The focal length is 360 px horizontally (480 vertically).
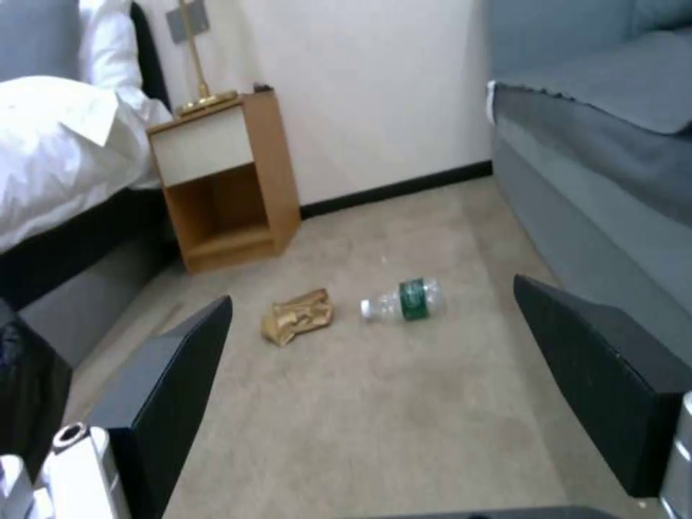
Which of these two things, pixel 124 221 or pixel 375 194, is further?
pixel 375 194

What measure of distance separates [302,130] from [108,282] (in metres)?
0.831

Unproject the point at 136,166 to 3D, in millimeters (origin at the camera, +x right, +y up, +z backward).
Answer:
(-703, 226, -1188)

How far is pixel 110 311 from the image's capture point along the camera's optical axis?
1.184 metres

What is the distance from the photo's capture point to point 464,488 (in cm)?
45.8

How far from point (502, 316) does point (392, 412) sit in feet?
0.938

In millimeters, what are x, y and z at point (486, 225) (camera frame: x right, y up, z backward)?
(425, 67, -1068)

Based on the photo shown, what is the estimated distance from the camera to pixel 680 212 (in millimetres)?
311

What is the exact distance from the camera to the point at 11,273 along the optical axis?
85.9cm

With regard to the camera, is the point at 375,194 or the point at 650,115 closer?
the point at 650,115

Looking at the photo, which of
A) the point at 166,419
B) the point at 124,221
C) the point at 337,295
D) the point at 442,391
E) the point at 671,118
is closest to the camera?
the point at 166,419

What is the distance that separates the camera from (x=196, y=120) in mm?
1198

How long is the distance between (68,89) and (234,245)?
0.600 metres

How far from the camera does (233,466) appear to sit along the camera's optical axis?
587mm

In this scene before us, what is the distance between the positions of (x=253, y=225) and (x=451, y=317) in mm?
951

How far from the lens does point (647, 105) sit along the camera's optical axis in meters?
0.367

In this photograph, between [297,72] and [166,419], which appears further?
[297,72]

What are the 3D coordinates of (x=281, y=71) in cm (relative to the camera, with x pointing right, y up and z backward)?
(-26.2, 56.3, -144.8)

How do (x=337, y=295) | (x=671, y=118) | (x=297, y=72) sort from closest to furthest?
1. (x=671, y=118)
2. (x=337, y=295)
3. (x=297, y=72)

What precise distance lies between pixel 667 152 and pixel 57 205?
122.9cm

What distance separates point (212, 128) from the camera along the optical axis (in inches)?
47.34

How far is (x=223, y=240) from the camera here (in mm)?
1419

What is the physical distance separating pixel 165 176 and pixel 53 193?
0.380m
